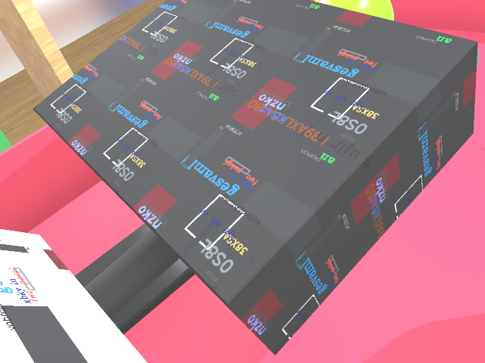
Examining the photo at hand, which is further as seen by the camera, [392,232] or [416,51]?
[392,232]

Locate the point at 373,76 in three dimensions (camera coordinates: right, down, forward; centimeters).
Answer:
(6.0, -4.8, 20.7)

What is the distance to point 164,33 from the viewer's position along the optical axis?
300 millimetres

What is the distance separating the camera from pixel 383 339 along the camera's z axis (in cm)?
23.2

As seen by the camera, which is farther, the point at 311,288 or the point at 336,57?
the point at 336,57

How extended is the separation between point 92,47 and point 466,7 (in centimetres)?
418.6

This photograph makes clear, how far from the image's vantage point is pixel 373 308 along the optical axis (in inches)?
9.70

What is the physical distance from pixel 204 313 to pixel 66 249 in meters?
0.15

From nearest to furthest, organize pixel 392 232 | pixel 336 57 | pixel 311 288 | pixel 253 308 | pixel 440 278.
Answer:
pixel 253 308, pixel 311 288, pixel 336 57, pixel 440 278, pixel 392 232

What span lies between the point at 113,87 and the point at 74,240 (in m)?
0.15

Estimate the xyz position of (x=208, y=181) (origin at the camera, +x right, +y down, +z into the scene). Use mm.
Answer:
(-15, 0, 204)

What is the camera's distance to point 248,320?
0.18 m

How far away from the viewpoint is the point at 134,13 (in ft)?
15.12

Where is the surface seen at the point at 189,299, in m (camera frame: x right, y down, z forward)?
(-0.034, 0.076, 0.289)

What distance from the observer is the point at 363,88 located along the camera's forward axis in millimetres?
205

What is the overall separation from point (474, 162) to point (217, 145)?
19.3cm

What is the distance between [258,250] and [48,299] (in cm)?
8.0

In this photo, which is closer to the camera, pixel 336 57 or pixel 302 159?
pixel 302 159

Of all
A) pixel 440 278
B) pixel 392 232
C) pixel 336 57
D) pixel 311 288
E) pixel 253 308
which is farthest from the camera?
pixel 392 232

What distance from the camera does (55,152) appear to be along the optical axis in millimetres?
396

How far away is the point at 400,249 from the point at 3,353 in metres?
0.22

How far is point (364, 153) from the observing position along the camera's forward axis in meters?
0.18

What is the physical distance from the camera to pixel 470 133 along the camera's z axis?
9.47 inches
